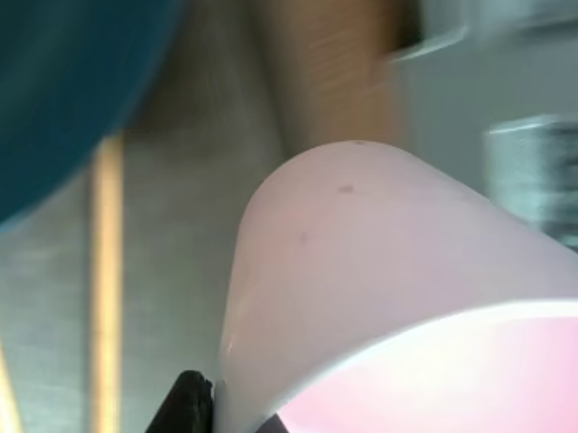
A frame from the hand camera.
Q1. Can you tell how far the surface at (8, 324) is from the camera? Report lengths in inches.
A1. That's 6.9 inches.

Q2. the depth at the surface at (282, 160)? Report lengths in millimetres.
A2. About 247 millimetres from the camera.

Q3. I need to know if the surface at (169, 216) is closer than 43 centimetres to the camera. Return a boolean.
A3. True

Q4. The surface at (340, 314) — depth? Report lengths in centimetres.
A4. 6.6 centimetres or so.

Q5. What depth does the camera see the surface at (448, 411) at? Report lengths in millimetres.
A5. That's 114 millimetres.

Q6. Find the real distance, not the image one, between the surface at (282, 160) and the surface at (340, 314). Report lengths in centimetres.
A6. The distance is about 18.6 centimetres.

